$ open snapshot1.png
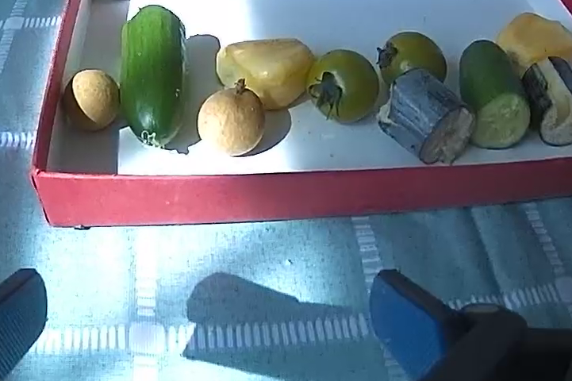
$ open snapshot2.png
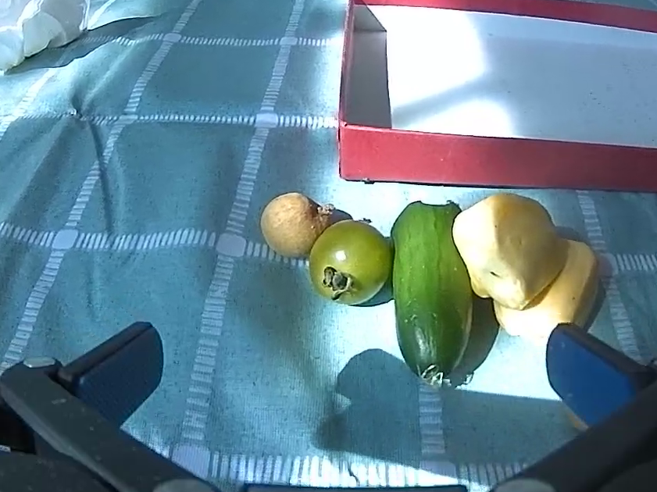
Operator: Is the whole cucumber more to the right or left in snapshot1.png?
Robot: left
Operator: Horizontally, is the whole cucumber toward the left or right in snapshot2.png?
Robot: right
